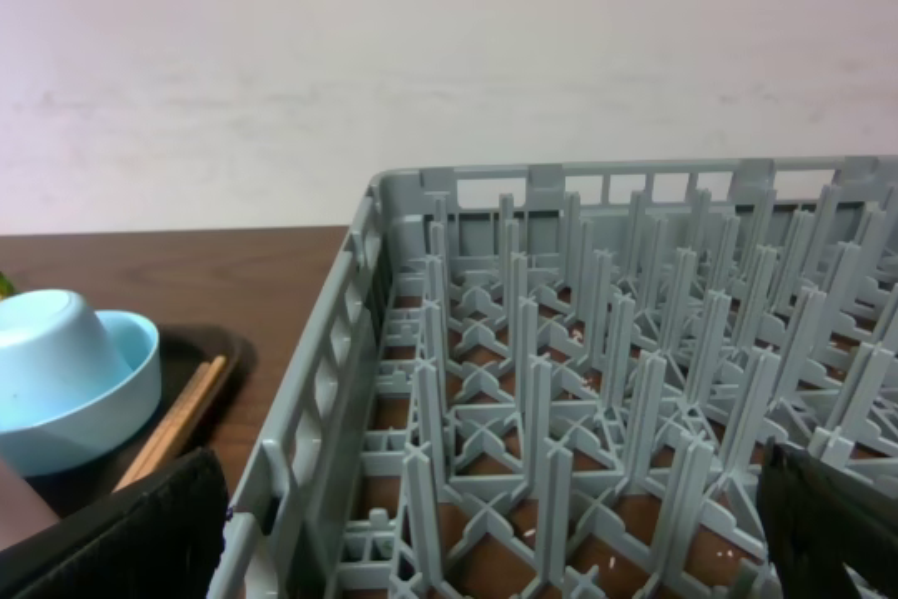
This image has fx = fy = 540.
If a hand at the photo's centre reaches for the blue plate located at x=47, y=448, does it go right or left?
=> left
To slide the white cup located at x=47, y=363 to the nearest side edge of the photo, which way should it move, left or right?
=> left
If this picture were projected onto a translucent screen, which side would the blue plate located at x=47, y=448 be on for someone watching from behind it: left or right?
=> right
